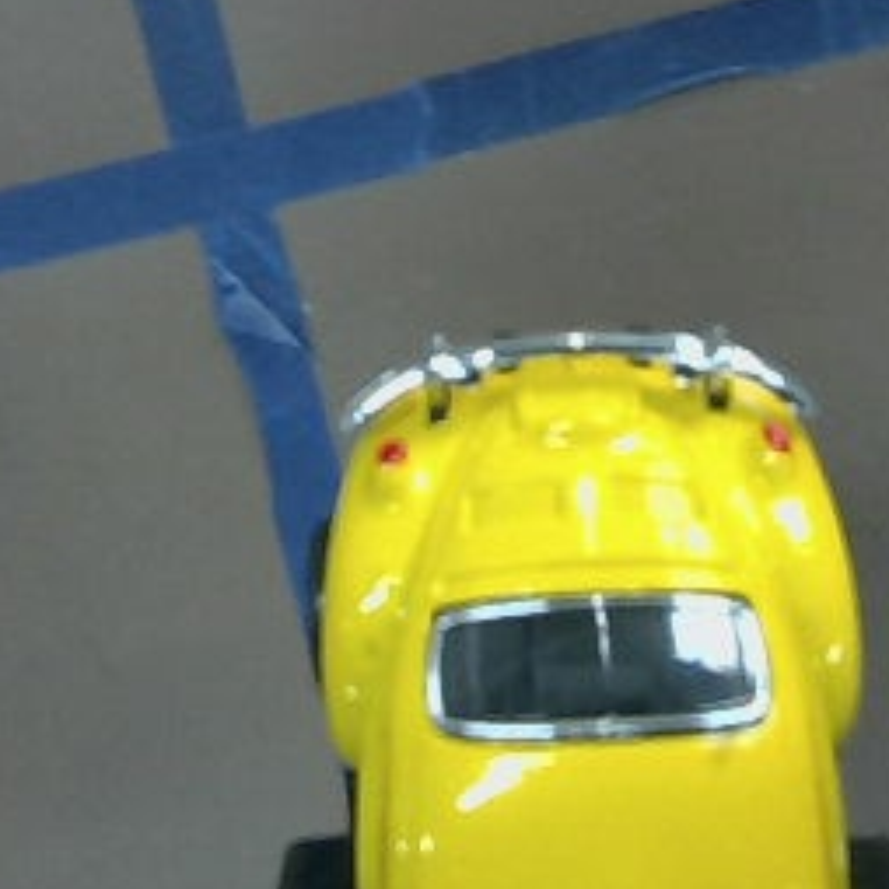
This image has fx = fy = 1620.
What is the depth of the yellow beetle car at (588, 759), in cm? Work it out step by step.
True size ≈ 4.0 cm
Edges: (348, 759), (834, 759)
Size in the image = 834 - 348 = 486 px
Distance = focal length × true size / size in the image = 1620 × 4.0 / 486 = 13.3 cm
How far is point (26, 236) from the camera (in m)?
0.203
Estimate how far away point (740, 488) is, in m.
0.139
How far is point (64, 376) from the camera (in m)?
0.206
